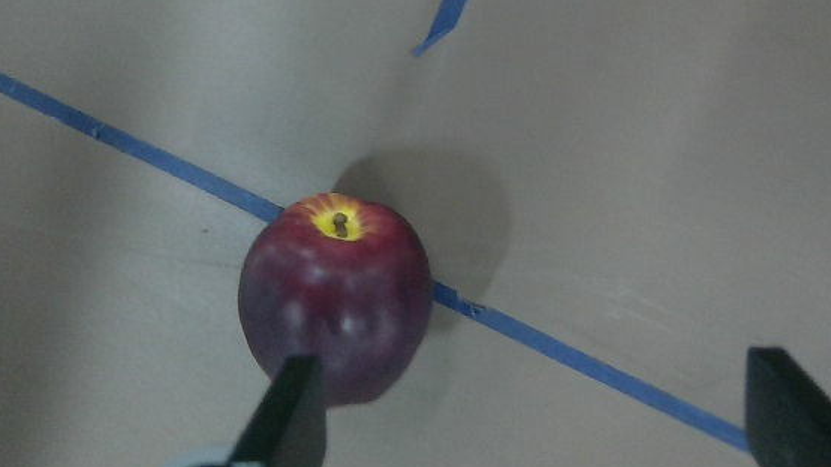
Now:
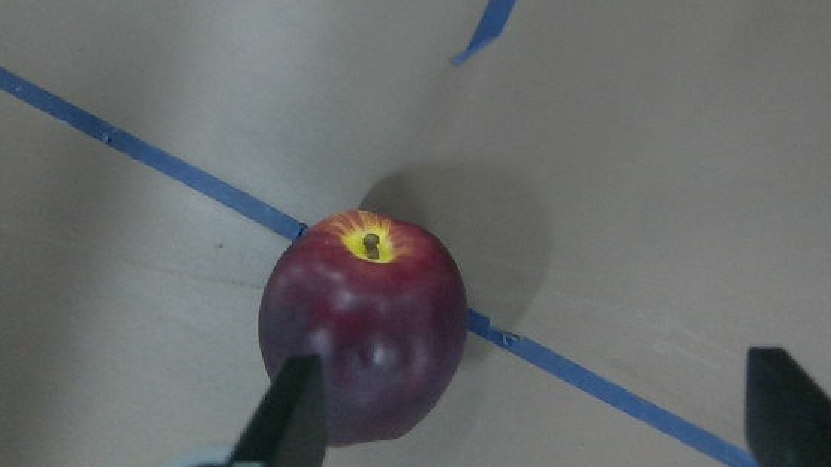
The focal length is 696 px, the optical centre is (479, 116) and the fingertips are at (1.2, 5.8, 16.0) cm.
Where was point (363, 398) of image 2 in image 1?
[334, 364]
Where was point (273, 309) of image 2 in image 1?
[250, 286]
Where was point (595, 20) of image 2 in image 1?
[543, 11]
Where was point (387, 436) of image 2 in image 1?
[362, 399]
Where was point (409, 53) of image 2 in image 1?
[372, 46]
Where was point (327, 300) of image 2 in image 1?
[298, 275]
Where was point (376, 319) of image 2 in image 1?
[344, 292]
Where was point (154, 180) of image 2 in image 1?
[142, 171]
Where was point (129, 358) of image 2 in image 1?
[125, 338]
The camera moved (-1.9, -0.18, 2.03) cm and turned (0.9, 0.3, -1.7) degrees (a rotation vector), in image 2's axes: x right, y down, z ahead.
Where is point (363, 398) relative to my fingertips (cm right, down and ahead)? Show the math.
Same point in image 1: (334, 364)
Lens distortion: small
Without the rotation = (334, 364) rotated by (-0.9, -0.3, 1.7) degrees = (322, 372)
Shift in x = 322 - 363 = -41 px
Pixels from centre = 322 - 479 = -157 px
Depth = (focal length × move right - pixels from centre × move ahead) / shift = (696 × (-1.9) - (-157) × 2.03) / (-41) = (-1322.4 - (-318.71)) / (-41) = -1003.69 / (-41) = 24.5 cm
Right of the camera = (x - centre x) × depth / focal length = (363 - 479) × 24.5 / 696 = -4.1 cm
Down from the camera = (y - centre y) × depth / focal length = (398 - 116) × 24.5 / 696 = 9.9 cm
From the fingertips = (right, down, depth) - fingertips = (-4.1, 9.9, 24.5) - (1.2, 5.8, 16.0) = (-5.3, 4.1, 8.5) cm
Between the fingers? no
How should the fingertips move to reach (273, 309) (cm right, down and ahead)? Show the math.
Same point in image 1: (250, 286)
Lens distortion: small
Without the rotation = (250, 286) rotated by (-0.9, -0.3, 1.7) degrees = (240, 291)
Shift in x = 240 - 273 = -33 px
Pixels from centre = 240 - 479 = -239 px
Depth = (focal length × move right - pixels from centre × move ahead) / shift = (696 × (-1.9) - (-239) × 2.03) / (-33) = (-1322.4 - (-485.17)) / (-33) = -837.23 / (-33) = 25.4 cm
Right of the camera = (x - centre x) × depth / focal length = (273 - 479) × 25.4 / 696 = -7.5 cm
Down from the camera = (y - centre y) × depth / focal length = (309 - 116) × 25.4 / 696 = 7.0 cm
From the fingertips = (right, down, depth) - fingertips = (-7.5, 7.0, 25.4) - (1.2, 5.8, 16.0) = (-8.7, 1.2, 9.4) cm
Between the fingers? no
